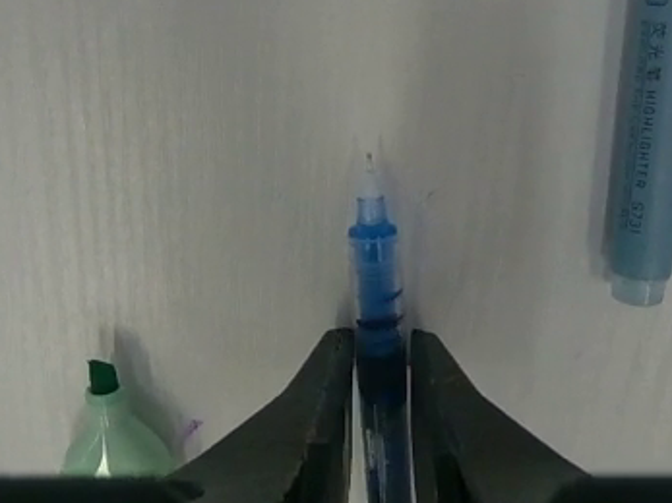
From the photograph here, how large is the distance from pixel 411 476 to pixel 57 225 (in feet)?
0.280

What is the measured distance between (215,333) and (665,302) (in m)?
0.089

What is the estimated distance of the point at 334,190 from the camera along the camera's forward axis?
0.140 metres

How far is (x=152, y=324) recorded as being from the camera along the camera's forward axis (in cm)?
15.1

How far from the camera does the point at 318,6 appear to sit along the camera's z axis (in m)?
0.129

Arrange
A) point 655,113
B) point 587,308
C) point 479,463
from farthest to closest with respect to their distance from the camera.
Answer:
point 587,308
point 655,113
point 479,463

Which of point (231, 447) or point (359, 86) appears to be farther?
point (359, 86)

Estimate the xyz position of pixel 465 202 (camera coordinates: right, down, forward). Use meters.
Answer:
(0.024, -0.009, 0.139)

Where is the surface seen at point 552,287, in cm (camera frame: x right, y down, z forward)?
(4.2, 0.7, 14.5)

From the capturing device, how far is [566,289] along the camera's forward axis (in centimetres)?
14.5

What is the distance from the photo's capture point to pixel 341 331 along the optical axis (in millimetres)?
146

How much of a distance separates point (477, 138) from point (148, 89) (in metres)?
0.059

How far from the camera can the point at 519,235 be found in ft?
0.463

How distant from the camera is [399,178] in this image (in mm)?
138

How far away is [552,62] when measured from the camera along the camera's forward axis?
130mm

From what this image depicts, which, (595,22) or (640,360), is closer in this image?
(595,22)

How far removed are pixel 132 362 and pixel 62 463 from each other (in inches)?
1.15

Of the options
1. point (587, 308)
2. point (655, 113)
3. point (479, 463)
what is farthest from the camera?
point (587, 308)

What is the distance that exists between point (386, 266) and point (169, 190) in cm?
4.2

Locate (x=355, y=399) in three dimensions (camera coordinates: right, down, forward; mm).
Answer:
(4, 30, 152)

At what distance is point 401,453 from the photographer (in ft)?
0.497

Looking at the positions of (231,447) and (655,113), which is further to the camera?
(655,113)
